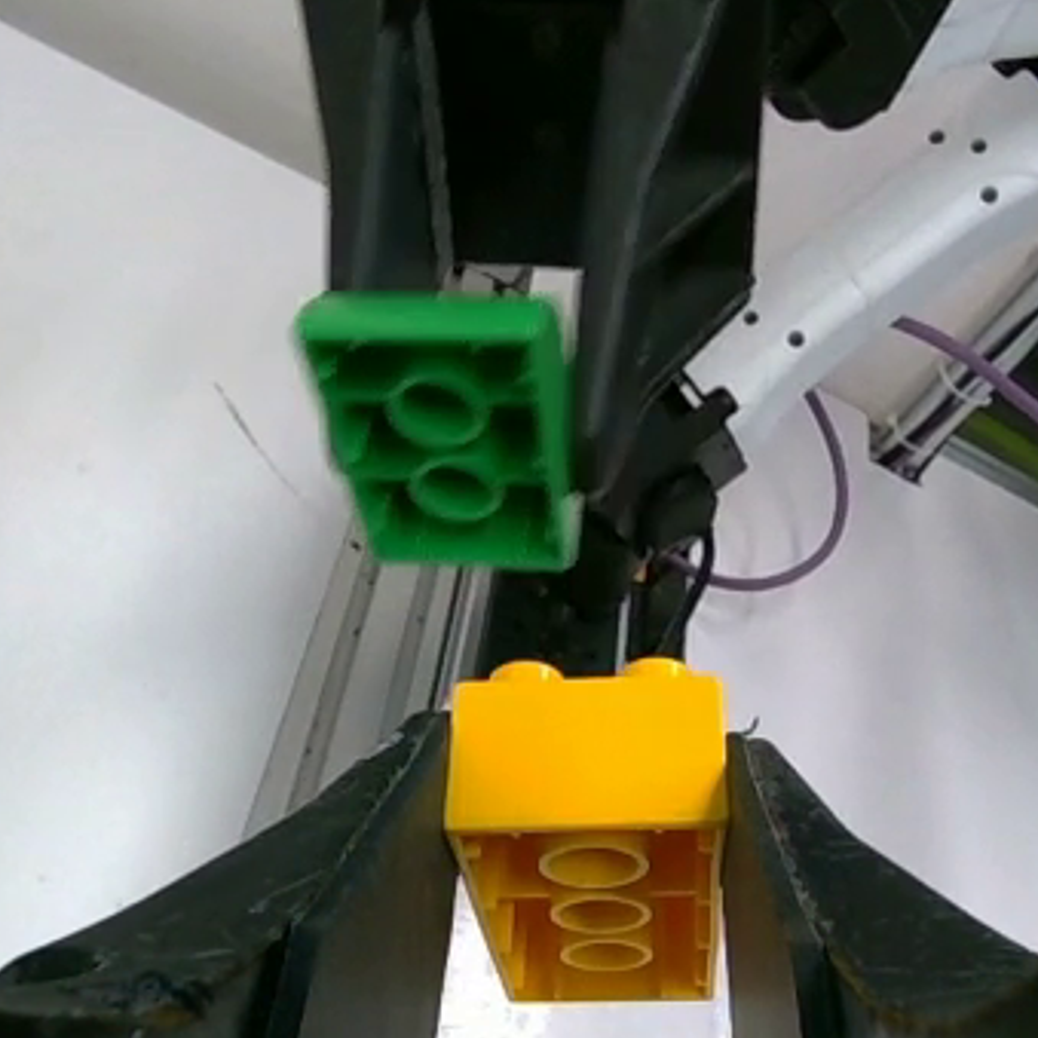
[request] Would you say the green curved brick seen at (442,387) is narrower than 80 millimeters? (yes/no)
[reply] Yes.
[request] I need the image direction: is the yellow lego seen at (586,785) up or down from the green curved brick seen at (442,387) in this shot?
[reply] down
